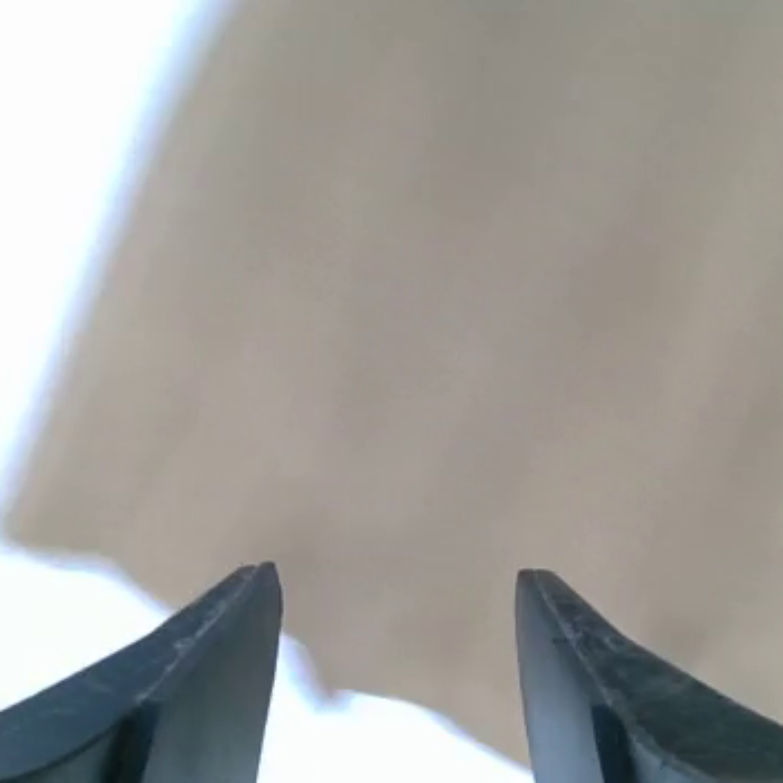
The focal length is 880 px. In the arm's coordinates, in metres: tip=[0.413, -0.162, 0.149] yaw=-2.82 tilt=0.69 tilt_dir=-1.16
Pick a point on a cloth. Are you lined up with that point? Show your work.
Cloth: pixel (685, 275)
Going straight down, the gripper lands at: (440, 456)
Error right in the image ≈ 0.072 m
Error up in the image ≈ 0.055 m
Image right, in the arm's axes = (cos(yaw), sin(yaw)) = (cos(-2.82), sin(-2.82)) = (-0.949, -0.316)
Image up, in the arm's axes = (-sin(yaw), cos(yaw)) = (0.316, -0.949)
Move = error right × image right + error up × image up = 0.072 × (-0.949, -0.316) + 0.055 × (0.316, -0.949) = (-0.051, -0.075) m
Goal = tip + move = (0.413, -0.162) + (-0.051, -0.075) = (0.362, -0.237) m
Length of the move = √((-0.051)² + (-0.075)²) = 0.091 m
Lined up (within 0.02 m)? 0.091 ≥ 0.02, so no
